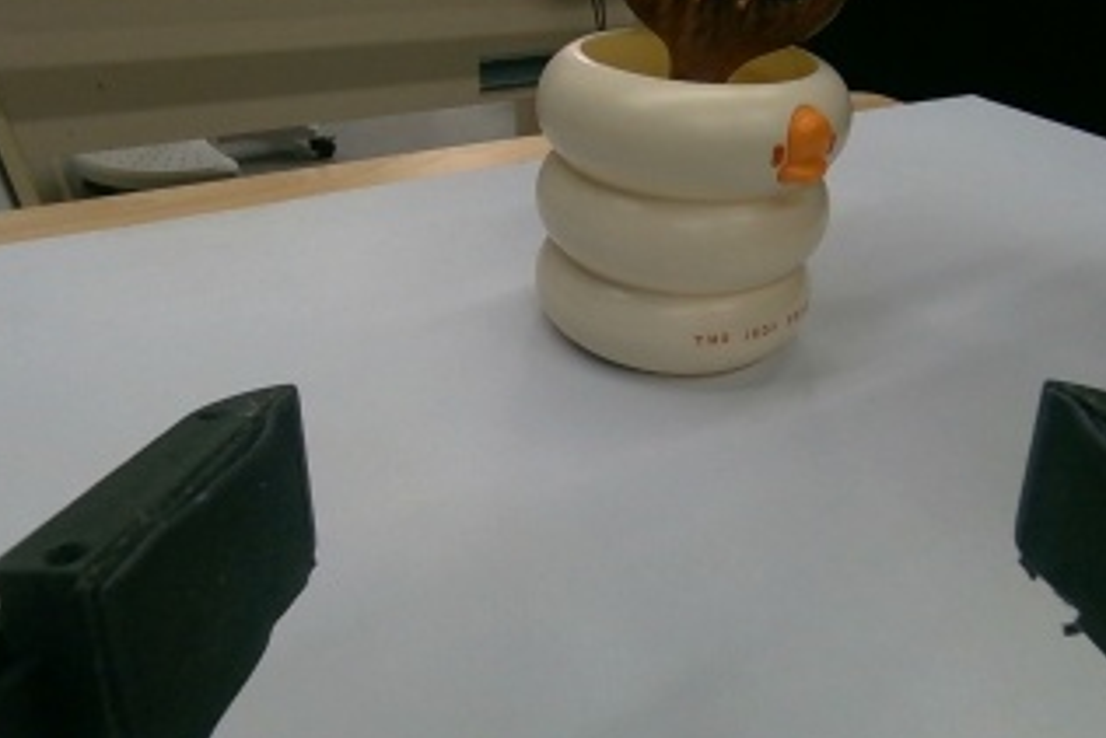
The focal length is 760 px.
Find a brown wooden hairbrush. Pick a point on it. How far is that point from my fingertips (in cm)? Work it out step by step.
Where the fingertips would meet: pixel (646, 417), depth ≈ 11.4 cm
Brown wooden hairbrush: pixel (733, 1), depth ≈ 23.7 cm
Ahead = object depth − fingertip depth = 23.7 − 11.4 = 12.3 cm
Right of the fingertips ≈ 3.8 cm
Down from the fingertips ≈ -12.2 cm
Straight-line distance = √(ahead² + right² + down²) = √(12.3² + 3.8² + (-12.2)²) = 17.7 cm
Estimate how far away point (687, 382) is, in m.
0.267
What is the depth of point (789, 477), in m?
0.229
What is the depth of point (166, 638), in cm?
6.2
